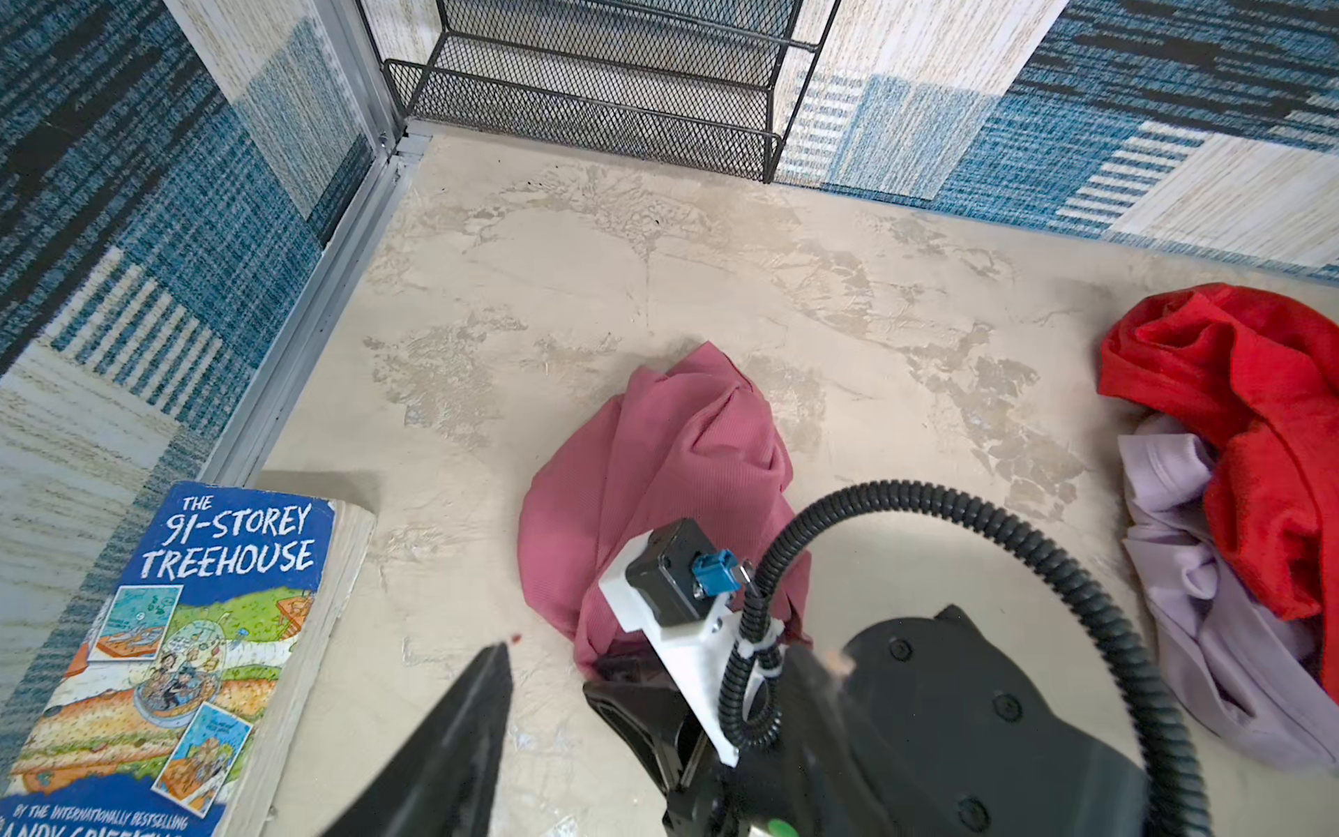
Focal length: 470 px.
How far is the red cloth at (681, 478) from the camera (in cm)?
30.9
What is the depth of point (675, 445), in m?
0.321
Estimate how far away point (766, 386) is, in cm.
41.2
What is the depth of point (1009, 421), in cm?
41.9
